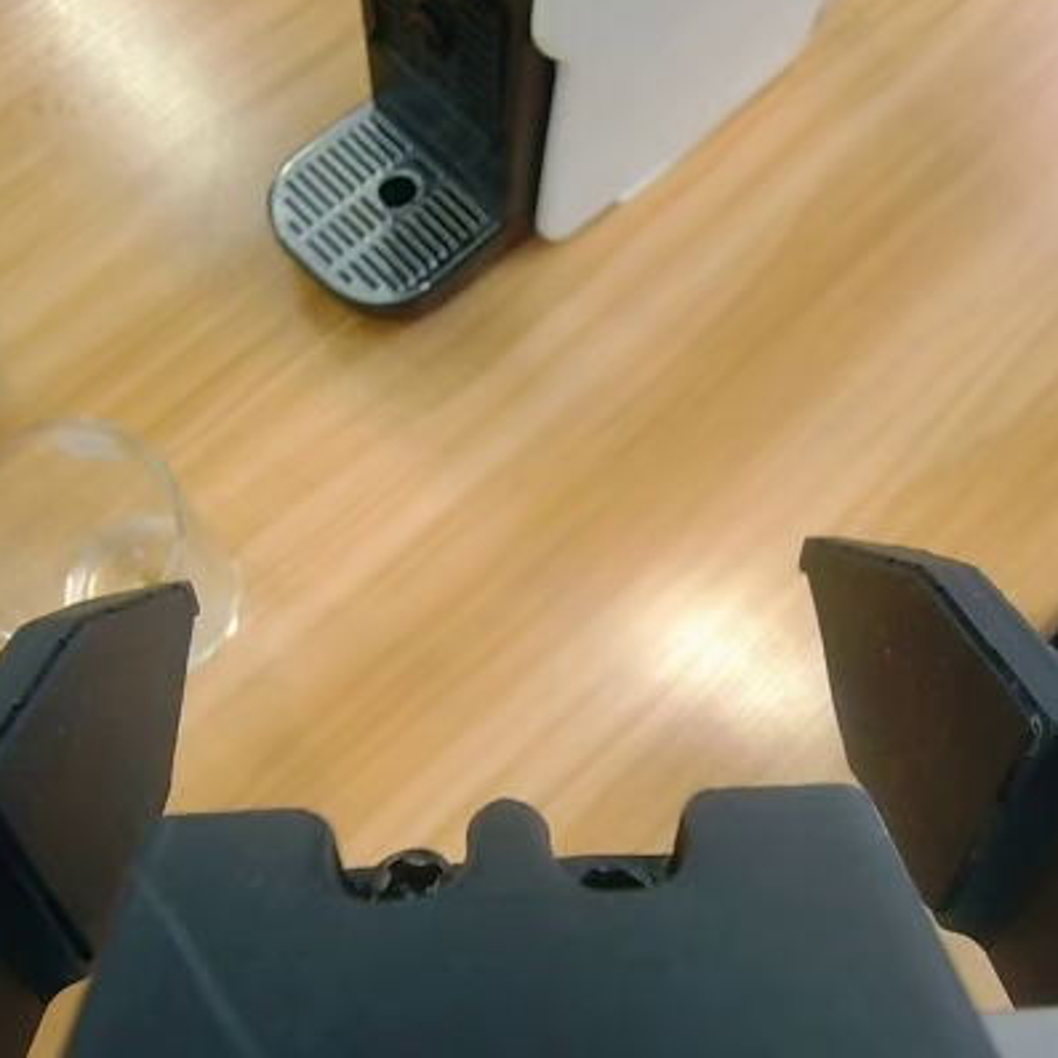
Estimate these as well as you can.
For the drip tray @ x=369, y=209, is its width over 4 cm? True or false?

True.

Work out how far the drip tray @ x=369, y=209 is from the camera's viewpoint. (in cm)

It's about 33 cm away.

